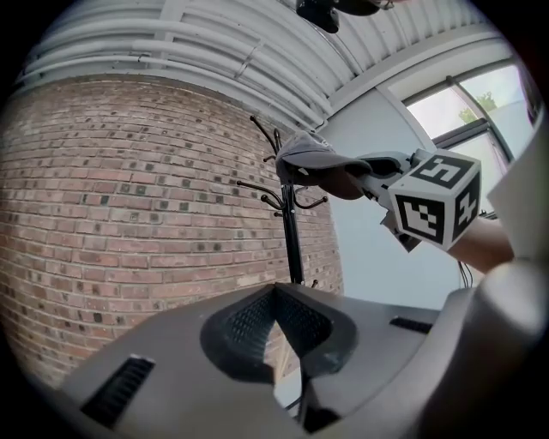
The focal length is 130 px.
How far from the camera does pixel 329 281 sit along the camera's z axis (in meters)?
1.05

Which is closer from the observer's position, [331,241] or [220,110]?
[220,110]

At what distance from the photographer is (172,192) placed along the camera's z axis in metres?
0.50

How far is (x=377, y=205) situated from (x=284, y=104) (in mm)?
1362

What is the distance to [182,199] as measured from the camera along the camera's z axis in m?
0.52

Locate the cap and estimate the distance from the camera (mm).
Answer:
(310, 159), 215 mm

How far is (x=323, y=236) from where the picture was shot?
3.808 ft

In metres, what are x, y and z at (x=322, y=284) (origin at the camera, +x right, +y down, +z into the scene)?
(0.406, 0.544, 0.984)

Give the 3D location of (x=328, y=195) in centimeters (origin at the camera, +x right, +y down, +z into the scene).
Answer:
(62.9, -28.9, 144.5)

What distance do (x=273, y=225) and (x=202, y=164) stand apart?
0.54 metres

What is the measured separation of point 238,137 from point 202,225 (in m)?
0.69

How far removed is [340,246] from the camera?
4.236 ft

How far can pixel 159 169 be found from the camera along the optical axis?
47.1cm

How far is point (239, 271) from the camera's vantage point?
609mm

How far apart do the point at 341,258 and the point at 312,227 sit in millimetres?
565

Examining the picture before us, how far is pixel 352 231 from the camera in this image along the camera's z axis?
3.993 feet

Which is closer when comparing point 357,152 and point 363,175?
point 363,175

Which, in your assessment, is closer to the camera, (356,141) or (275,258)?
(275,258)
